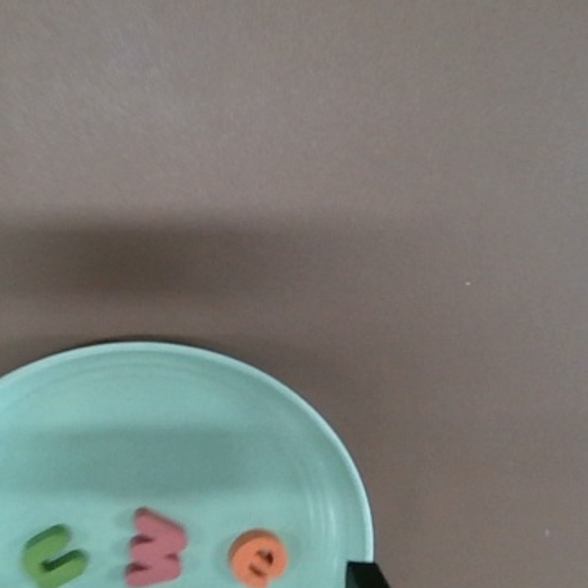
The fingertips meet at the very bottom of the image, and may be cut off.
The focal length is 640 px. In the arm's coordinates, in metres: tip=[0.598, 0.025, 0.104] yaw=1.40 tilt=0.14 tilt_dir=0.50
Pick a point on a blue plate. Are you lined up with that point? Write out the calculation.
Blue plate: pixel (90, 434)
Where the gripper would land: (155, 429)
Offset right in the image ≈ -0.026 m
Offset up in the image ≈ -0.001 m
Image right, in the arm's axes = (cos(yaw), sin(yaw)) = (cos(1.40), sin(1.40)) = (0.170, 0.985)
Image up, in the arm's axes = (-sin(yaw), cos(yaw)) = (-0.985, 0.170)
Move = offset right × image right + offset up × image up = -0.026 × (0.170, 0.985) + (-0.001) × (-0.985, 0.170) = (-0.003, -0.026) m
Target = tip + move = (0.598, 0.025) + (-0.003, -0.026) = (0.595, -0.001) m
Distance to move = √((-0.003)² + (-0.026)²) = 0.026 m
Lined up (within 0.02 m)? 0.026 ≥ 0.02, so no
